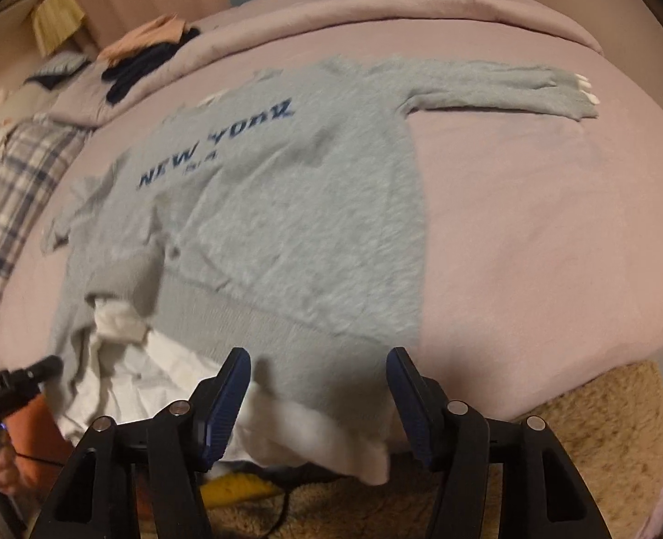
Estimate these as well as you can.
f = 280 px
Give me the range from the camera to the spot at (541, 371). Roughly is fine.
4 in

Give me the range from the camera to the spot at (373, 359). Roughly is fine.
4 in

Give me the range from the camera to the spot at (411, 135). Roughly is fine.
7 in

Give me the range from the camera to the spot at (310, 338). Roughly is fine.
5 in

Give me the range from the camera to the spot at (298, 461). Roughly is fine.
4 in

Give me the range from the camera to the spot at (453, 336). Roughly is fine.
5 in

